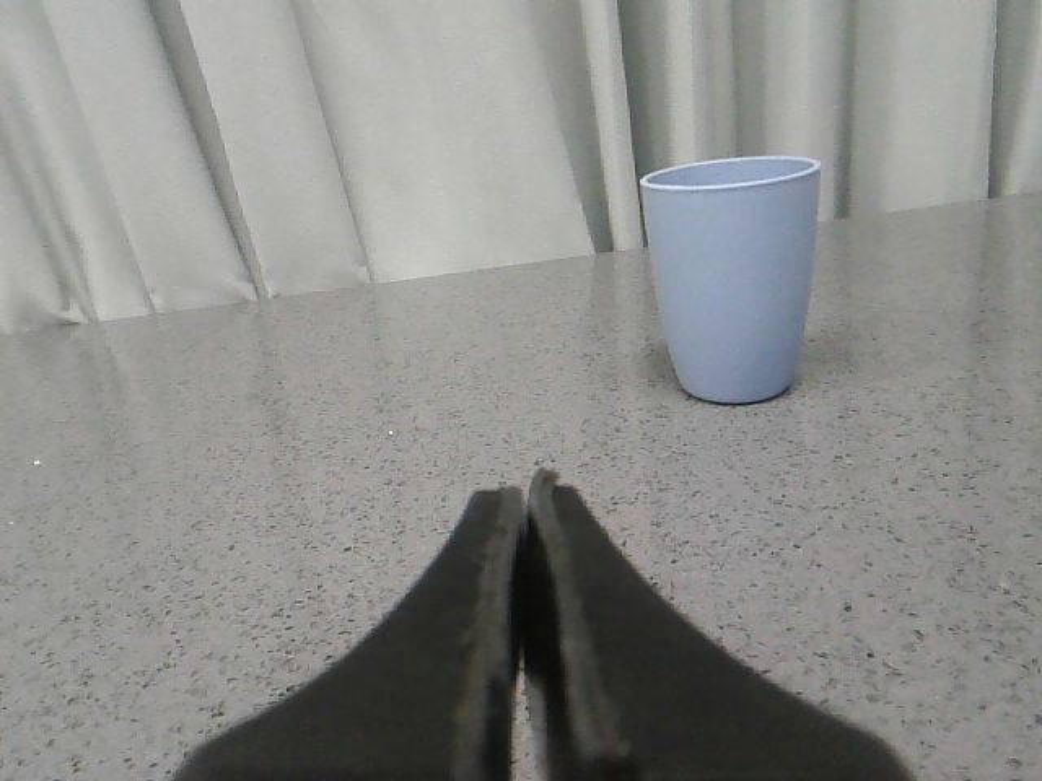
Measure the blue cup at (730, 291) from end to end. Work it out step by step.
True size ≈ 12.1 cm
Opposite edges: (730, 160), (730, 402)
Apparent size = 402 − 160 = 242 px
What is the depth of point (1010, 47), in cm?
68.6
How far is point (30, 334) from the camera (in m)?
0.671
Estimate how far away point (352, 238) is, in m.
0.673
